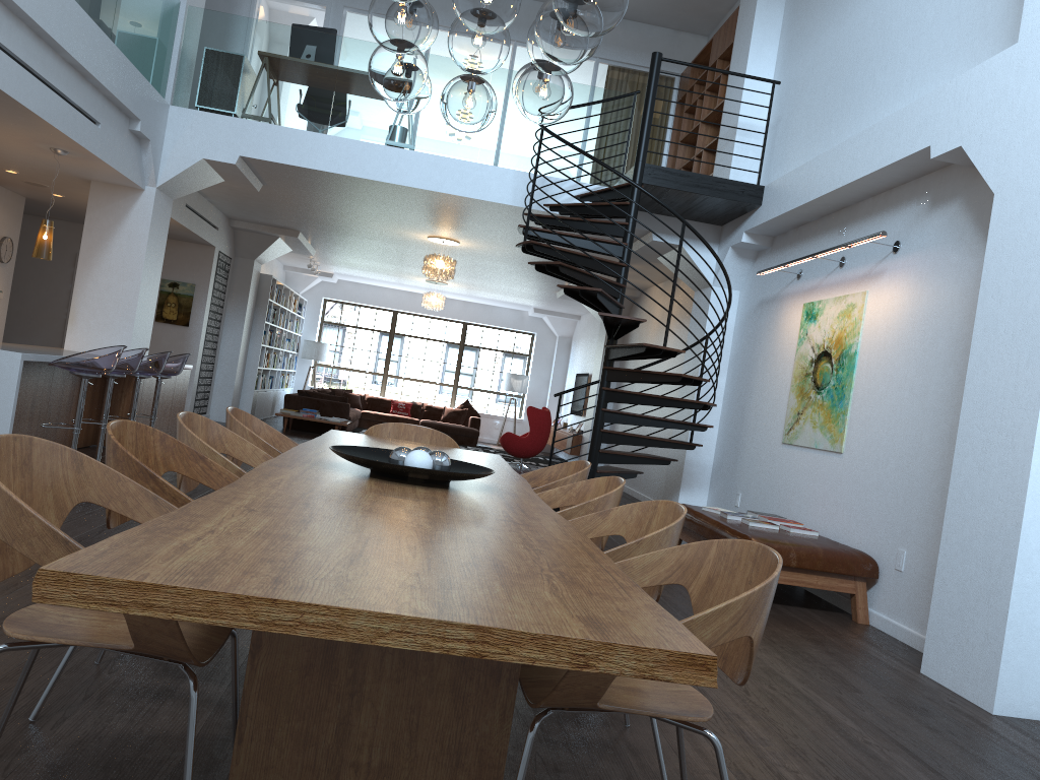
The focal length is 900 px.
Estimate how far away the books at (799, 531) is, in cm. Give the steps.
Edges: (779, 526), (818, 534)
Real size ≈ 28.9 cm
Size in pixels = sqrt((818 - 779)^2 + (534 - 526)^2) = 40 px
Distance from the camera = focal length * real size / size in pixels = 900 * 28.9 / 40 = 650.2 cm
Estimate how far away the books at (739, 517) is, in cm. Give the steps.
Edges: (720, 516), (758, 518)
Real size ≈ 28.9 cm
Size in pixels = sqrt((758 - 720)^2 + (518 - 516)^2) = 38 px
Distance from the camera = focal length * real size / size in pixels = 900 * 28.9 / 38 = 684.5 cm
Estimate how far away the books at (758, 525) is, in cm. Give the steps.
Edges: (742, 522), (779, 528)
Real size ≈ 27.0 cm
Size in pixels = sqrt((779 - 742)^2 + (528 - 522)^2) = 37 px
Distance from the camera = focal length * real size / size in pixels = 900 * 27.0 / 37 = 656.8 cm
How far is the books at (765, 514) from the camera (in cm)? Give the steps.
Edges: (747, 512), (786, 518)
Real size ≈ 31.3 cm
Size in pixels = sqrt((786 - 747)^2 + (518 - 512)^2) = 39 px
Distance from the camera = focal length * real size / size in pixels = 900 * 31.3 / 39 = 722.3 cm
